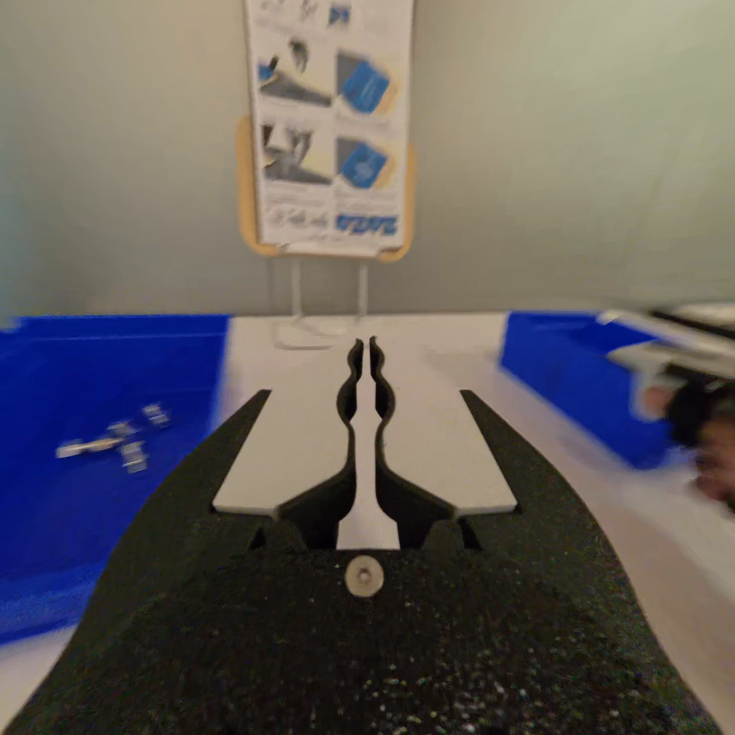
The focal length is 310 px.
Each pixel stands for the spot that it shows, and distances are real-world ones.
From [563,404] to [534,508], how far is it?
0.448 meters

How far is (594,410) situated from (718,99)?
1066 millimetres

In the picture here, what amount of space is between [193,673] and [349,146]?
27.47 inches

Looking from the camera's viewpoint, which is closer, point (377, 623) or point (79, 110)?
point (377, 623)

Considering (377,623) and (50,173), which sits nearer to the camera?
(377,623)

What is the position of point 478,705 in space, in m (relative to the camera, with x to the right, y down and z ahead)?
(0.014, 0.042, 0.038)

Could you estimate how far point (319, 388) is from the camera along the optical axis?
0.321 ft

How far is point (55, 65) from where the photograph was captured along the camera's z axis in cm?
46.0

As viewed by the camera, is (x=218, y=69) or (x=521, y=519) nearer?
(x=521, y=519)

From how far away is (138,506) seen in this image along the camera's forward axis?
25.1cm

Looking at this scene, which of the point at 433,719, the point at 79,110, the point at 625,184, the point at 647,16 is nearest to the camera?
the point at 433,719

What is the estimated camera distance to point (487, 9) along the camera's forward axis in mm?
578

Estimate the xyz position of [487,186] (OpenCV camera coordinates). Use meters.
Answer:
(0.284, -0.430, 0.731)

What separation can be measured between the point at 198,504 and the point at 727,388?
0.323 meters

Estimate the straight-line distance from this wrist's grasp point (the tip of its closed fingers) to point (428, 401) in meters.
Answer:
0.058

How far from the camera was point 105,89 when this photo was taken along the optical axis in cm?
48.6

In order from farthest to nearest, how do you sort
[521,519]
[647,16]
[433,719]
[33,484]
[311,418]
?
[647,16] > [33,484] > [311,418] > [521,519] > [433,719]

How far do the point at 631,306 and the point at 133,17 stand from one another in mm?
1443

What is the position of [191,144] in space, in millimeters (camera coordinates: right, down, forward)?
(-311, -394, 545)

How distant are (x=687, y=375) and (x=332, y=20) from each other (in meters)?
0.711

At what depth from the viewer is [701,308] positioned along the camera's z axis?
3.552 ft

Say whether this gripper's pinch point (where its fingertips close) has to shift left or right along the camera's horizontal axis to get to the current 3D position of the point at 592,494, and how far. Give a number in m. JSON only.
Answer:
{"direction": "right", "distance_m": 0.229}

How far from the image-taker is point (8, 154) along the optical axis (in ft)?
1.597

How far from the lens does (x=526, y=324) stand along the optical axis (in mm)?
490

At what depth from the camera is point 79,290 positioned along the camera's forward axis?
1.940 ft

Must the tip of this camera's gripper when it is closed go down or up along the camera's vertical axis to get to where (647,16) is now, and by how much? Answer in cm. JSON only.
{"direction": "up", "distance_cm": 74.7}

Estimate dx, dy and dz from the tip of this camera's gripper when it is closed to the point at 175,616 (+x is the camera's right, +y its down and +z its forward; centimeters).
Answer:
(-2.8, 4.6, -9.9)
